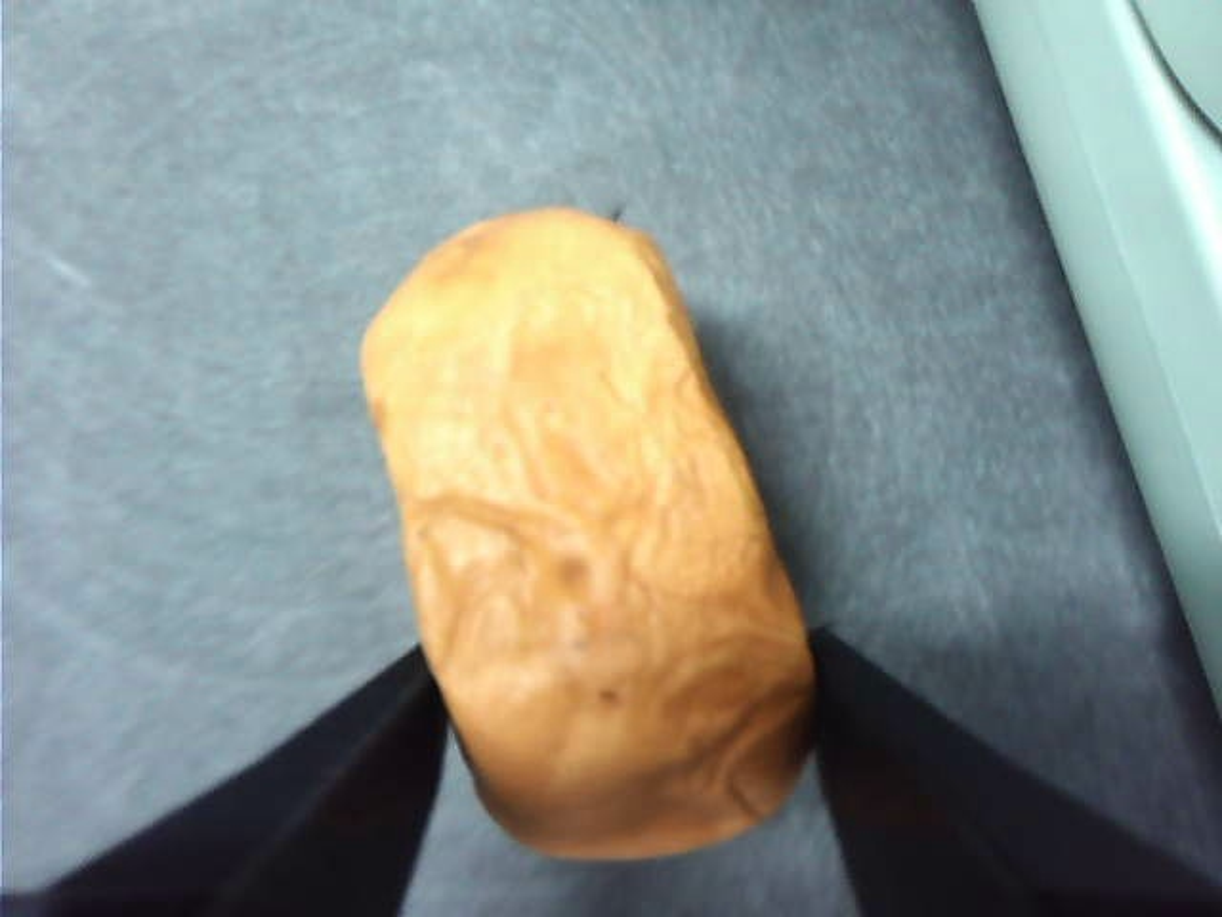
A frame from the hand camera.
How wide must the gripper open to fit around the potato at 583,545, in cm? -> About 4.3 centimetres.
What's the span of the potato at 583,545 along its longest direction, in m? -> About 0.084 metres.
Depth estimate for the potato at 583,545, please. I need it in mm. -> About 99 millimetres.
